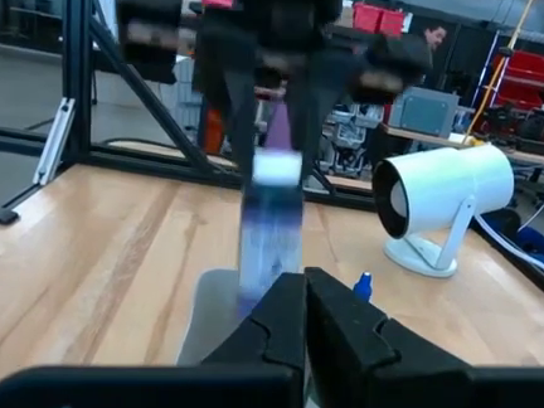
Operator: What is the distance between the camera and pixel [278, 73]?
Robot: 24.2 centimeters
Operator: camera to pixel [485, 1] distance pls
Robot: 470.2 centimeters
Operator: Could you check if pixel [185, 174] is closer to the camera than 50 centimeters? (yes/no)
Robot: no
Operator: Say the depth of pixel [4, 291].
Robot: 35.9 centimeters
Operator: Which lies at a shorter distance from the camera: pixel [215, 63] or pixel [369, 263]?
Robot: pixel [215, 63]
